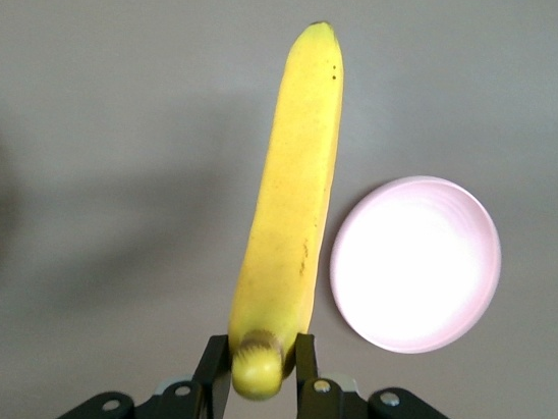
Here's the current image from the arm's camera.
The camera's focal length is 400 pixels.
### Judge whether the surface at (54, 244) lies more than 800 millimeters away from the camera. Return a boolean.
false

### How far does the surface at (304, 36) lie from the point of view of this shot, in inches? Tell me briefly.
Seen from the camera, the surface at (304, 36) lies at a depth of 7.8 inches.

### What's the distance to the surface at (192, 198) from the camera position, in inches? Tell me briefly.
The range from the camera to the surface at (192, 198) is 15.8 inches.

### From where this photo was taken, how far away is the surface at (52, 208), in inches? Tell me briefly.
Relative to the camera, the surface at (52, 208) sits at a depth of 15.1 inches.

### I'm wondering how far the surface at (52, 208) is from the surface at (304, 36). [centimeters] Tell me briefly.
Straight-line distance, the surface at (304, 36) to the surface at (52, 208): 30.9 centimeters.

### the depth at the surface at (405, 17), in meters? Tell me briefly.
From where the picture was taken, the surface at (405, 17) is about 0.412 meters away.

